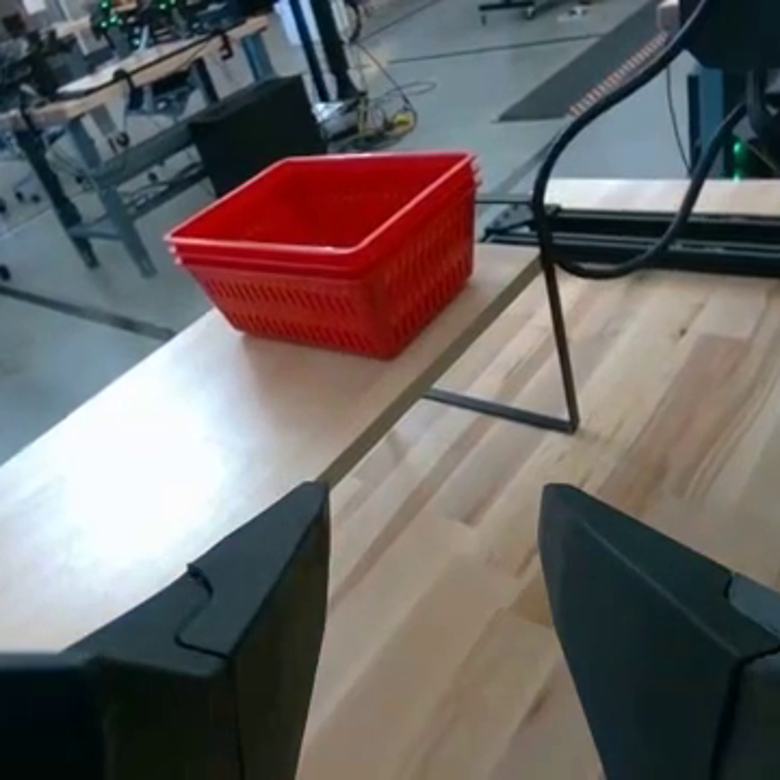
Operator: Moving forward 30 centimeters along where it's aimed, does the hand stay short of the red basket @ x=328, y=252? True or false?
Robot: false
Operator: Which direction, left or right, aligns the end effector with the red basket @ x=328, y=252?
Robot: left
